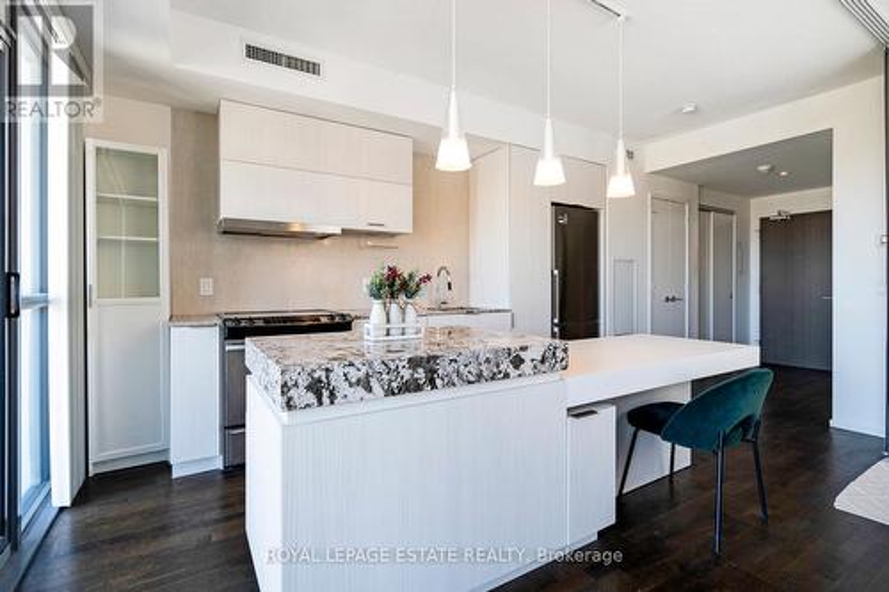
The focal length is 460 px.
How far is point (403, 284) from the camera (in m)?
1.82
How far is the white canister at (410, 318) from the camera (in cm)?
186.0
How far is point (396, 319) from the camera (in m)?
1.83
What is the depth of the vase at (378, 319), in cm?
179.1
